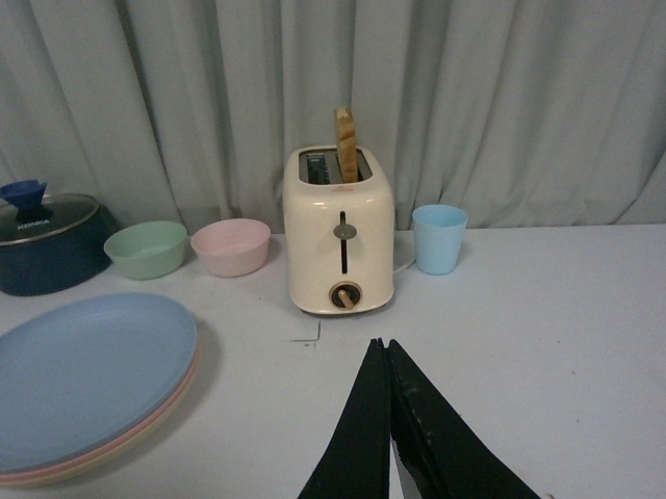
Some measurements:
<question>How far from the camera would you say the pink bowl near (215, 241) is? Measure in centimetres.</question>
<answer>66.7</answer>
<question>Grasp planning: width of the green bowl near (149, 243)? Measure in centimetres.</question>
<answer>11.5</answer>
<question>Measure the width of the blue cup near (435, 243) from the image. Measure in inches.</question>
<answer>2.5</answer>
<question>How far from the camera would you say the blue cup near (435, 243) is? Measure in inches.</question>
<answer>22.7</answer>
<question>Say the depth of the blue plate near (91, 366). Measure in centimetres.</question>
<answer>44.7</answer>
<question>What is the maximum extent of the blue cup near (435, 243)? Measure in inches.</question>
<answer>4.2</answer>
